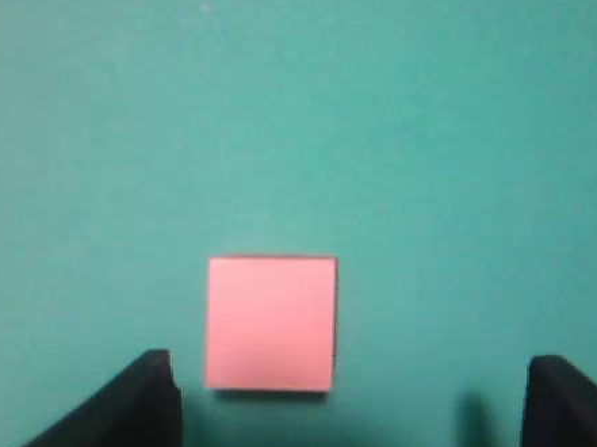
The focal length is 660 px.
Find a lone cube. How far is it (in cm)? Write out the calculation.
Position in the image: (274, 324)
Opposite edges: (269, 391), (274, 254)
Span in pixels = sqrt((274 - 269)**2 + (391 - 254)**2) = 137 px
Real span ~ 3.2 cm
Distance = focal length * real span / span in pixels = 660 * 3.2 / 137 = 15.4 cm
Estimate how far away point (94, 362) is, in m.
0.19
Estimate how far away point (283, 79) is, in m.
0.19
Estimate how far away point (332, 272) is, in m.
0.16
